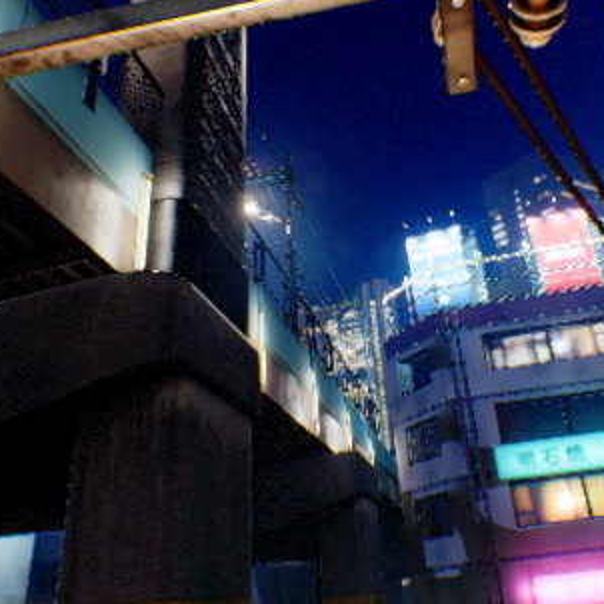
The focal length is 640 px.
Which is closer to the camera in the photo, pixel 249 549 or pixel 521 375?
pixel 249 549

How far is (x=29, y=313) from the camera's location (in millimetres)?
9563

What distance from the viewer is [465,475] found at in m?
24.9

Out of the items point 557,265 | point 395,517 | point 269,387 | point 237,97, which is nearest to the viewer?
point 237,97

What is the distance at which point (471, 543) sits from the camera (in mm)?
23980

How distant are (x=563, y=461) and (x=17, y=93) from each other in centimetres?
2267

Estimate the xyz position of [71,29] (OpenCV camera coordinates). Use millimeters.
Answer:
(-556, -674, 1585)

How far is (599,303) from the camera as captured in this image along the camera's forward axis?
2595 cm

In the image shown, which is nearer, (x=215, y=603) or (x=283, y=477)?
(x=215, y=603)

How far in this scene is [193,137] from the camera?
1124cm

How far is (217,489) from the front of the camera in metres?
9.84

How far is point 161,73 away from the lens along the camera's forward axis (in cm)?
1182

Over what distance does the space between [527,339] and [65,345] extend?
2190cm

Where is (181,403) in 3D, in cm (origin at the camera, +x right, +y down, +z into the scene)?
(-161, 134, 921)

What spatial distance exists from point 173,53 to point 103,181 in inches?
155

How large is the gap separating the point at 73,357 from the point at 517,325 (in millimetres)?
21337

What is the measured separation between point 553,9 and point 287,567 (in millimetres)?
52708

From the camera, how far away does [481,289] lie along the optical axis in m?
29.8

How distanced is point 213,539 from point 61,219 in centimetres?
483

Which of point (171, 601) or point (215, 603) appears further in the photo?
point (215, 603)

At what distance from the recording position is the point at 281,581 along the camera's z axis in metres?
52.1

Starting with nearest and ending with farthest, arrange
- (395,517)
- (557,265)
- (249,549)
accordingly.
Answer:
(249,549) < (557,265) < (395,517)

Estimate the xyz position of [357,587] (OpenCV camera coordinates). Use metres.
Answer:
(1.81, 8.61, 20.27)
